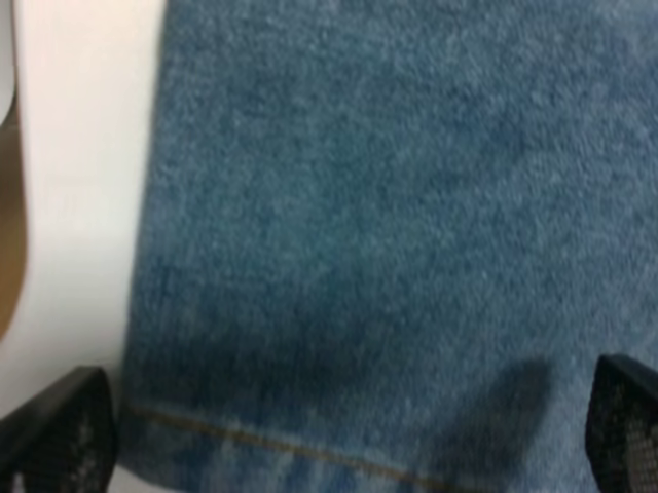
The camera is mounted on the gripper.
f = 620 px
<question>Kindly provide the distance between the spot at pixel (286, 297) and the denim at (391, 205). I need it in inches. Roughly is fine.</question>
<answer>1 inch.</answer>
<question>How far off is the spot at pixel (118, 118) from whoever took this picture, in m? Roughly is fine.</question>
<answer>0.11 meters.</answer>
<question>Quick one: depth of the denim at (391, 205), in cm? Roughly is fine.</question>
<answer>12 centimeters.</answer>
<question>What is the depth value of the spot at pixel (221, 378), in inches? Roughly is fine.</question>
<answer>5 inches.</answer>
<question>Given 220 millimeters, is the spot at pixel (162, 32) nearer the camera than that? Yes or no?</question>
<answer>Yes.</answer>
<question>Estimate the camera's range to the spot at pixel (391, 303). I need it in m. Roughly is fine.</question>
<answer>0.13 meters.</answer>
